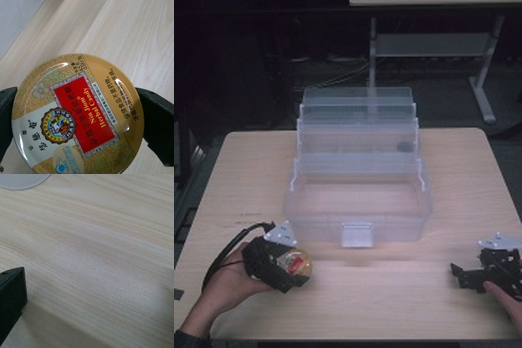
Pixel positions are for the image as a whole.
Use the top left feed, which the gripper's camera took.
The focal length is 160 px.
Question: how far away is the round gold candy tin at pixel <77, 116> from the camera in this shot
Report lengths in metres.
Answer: Approx. 0.08 metres.

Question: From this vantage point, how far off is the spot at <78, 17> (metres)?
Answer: Approx. 0.18 metres.

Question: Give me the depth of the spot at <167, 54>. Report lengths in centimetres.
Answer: Approx. 19 centimetres.

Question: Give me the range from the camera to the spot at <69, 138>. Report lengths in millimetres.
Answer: Approx. 73 millimetres.

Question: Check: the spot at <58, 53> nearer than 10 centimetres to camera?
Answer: No.

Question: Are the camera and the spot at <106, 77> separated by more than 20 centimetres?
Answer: No.

